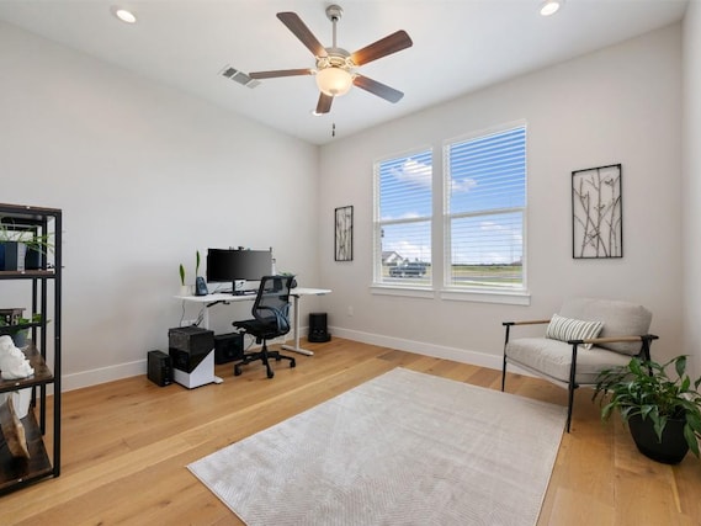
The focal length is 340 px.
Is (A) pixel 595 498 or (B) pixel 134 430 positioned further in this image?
(B) pixel 134 430

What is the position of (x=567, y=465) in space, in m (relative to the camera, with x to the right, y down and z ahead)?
(1.23, 1.14, 1.91)

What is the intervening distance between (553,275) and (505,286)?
471 millimetres

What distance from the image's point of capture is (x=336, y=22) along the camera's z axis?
258cm

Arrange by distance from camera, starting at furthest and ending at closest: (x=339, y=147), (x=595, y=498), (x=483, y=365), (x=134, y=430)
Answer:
(x=339, y=147)
(x=483, y=365)
(x=134, y=430)
(x=595, y=498)

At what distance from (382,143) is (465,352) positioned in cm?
284

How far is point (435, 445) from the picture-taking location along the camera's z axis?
2.11 metres

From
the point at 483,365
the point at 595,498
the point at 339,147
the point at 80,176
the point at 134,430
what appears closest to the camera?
the point at 595,498

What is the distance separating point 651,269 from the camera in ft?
8.96

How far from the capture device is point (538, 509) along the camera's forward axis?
1.56m

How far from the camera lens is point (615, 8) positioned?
2460mm

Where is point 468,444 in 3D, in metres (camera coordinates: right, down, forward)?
(0.74, 1.13, 2.13)

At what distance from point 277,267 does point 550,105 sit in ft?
11.9

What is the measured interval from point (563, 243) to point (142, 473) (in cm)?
360

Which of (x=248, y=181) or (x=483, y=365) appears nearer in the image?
(x=483, y=365)

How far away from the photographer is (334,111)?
13.6 feet

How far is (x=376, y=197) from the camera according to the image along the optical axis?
4691mm

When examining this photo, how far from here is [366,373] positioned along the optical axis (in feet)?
11.3

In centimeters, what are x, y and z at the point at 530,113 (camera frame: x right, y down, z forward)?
(177, -147, 334)

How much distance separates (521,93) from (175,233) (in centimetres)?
385

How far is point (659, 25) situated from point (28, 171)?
516 cm

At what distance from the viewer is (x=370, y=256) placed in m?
4.71

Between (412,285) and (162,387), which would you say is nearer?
(162,387)
